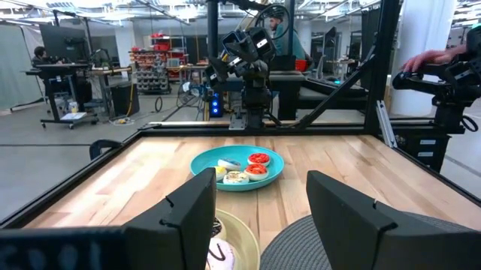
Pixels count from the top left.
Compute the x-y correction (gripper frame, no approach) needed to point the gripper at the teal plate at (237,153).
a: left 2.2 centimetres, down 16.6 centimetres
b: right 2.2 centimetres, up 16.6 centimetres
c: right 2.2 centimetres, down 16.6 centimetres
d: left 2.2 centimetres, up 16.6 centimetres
a: left 2.2 centimetres, down 16.6 centimetres
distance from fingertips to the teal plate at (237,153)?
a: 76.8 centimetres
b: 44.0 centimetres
b: 44.0 centimetres
